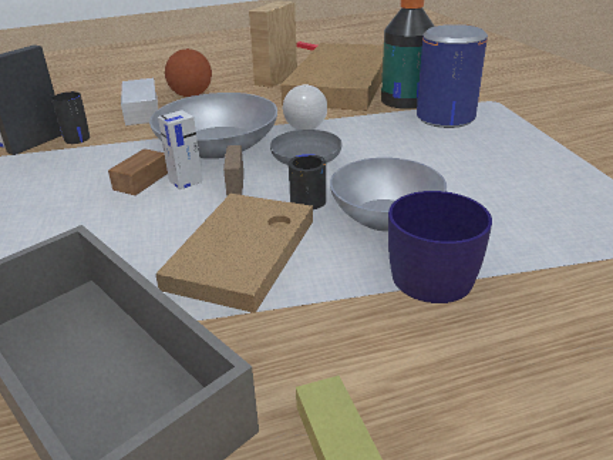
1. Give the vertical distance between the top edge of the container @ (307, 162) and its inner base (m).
0.036 m
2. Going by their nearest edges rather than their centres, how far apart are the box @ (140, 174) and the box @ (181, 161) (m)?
0.013 m
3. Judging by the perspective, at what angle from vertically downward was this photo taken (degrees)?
57°
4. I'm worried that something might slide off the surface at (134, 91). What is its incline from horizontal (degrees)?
0°
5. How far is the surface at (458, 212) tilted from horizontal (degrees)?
88°
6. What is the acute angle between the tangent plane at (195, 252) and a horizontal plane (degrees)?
0°
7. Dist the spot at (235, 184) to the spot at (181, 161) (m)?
0.065 m
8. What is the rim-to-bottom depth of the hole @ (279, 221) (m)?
0.007 m
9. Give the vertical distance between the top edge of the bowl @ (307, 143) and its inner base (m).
0.016 m
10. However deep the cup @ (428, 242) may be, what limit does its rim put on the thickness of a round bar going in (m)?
0.069 m
